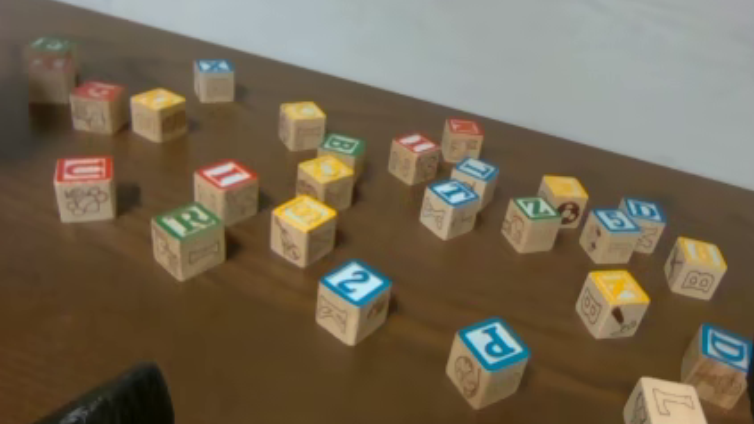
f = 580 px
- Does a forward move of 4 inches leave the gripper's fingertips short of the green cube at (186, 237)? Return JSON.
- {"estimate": true}
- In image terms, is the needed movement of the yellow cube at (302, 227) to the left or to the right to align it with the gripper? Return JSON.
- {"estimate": "right"}
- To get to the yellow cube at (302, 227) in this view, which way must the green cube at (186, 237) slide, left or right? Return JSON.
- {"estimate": "right"}
